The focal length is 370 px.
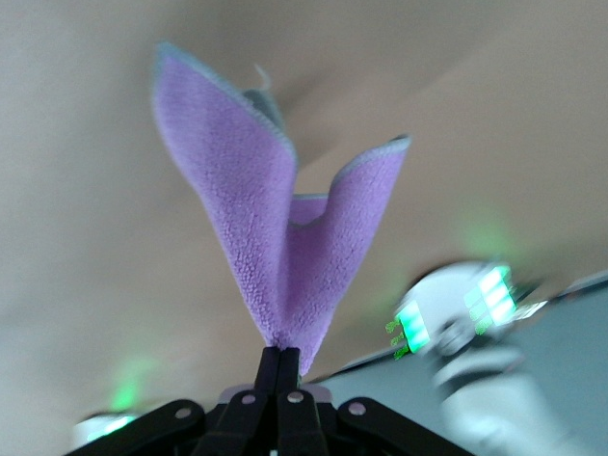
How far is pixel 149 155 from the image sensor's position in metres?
0.418

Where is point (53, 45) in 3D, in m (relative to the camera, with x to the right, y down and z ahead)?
(-0.222, -0.161, 0.329)

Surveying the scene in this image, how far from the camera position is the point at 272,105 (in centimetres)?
37.6

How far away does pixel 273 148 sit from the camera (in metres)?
0.164

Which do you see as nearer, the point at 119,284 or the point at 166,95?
the point at 166,95

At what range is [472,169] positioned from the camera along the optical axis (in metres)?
0.454

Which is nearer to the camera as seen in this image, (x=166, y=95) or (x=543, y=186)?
(x=166, y=95)

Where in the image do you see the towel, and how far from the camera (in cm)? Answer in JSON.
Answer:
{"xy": [276, 253], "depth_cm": 16.5}

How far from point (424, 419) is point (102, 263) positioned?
83.9 centimetres

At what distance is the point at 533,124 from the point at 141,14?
1.352 ft

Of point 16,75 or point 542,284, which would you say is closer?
point 16,75

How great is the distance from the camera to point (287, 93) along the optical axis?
14.72 inches

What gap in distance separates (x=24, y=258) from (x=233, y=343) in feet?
1.283

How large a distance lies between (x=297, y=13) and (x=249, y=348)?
64.0 centimetres

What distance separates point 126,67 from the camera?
346 millimetres

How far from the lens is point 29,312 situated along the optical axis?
63.3 centimetres

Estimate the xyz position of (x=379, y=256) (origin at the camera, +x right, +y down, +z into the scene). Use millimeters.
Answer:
(115, 44, 569)

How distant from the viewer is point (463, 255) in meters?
0.580
